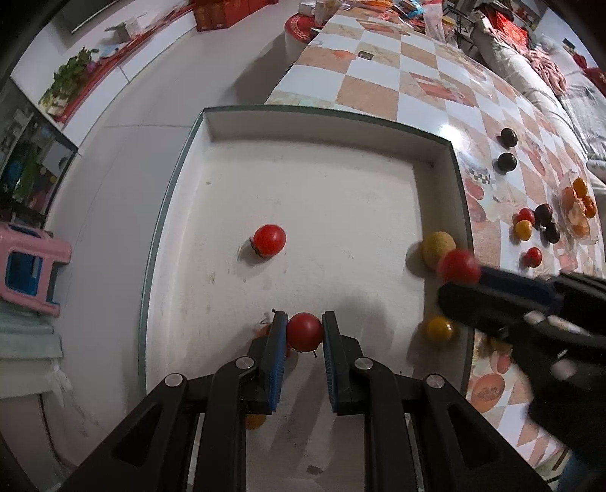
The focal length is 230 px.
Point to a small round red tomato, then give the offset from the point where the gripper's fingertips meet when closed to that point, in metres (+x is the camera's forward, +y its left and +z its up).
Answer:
(304, 331), offset (-0.022, 0.000, 0.000)

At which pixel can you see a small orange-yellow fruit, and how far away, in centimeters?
[439,328], 13.4 centimeters

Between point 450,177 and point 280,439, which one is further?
point 450,177

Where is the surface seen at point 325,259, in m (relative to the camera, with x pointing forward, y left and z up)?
(0.156, -0.013, -0.001)

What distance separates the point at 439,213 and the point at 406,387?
0.152m

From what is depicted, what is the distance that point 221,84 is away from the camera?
35.58 inches

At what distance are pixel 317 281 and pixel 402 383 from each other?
0.092m

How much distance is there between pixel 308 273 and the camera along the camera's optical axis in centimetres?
15.4

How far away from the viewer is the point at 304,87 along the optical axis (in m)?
0.198

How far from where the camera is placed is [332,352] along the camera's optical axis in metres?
0.087

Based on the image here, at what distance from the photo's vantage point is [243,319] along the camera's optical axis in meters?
0.145

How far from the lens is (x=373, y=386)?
0.065 meters

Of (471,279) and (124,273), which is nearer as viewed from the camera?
(471,279)

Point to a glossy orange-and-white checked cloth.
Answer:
[383, 57]

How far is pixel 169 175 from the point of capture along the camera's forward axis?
794 mm

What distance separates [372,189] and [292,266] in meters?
0.085

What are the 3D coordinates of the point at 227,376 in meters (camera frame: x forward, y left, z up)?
(0.070, 0.027, -0.040)

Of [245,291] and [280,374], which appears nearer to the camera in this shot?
[280,374]

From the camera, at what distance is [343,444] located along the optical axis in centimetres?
12.7

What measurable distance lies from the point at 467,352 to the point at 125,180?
120.4 centimetres
